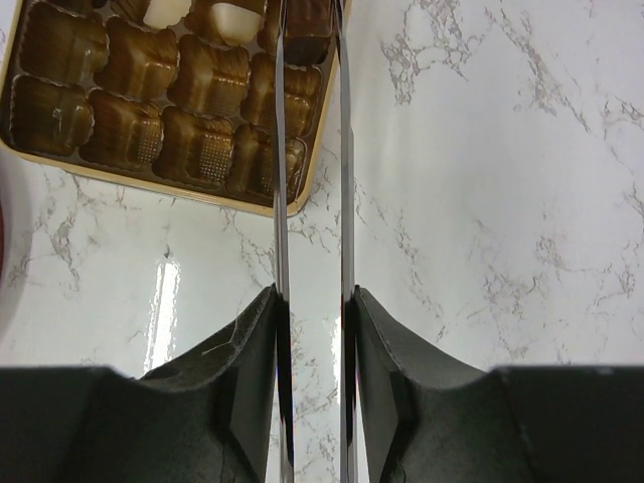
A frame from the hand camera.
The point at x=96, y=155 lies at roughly 24 centimetres from the camera.
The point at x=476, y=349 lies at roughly 29 centimetres from the camera.
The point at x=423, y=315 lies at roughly 29 centimetres from the camera.
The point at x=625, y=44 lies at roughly 29 centimetres from the camera.
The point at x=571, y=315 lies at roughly 29 centimetres from the camera.
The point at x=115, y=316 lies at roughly 27 centimetres from the camera.
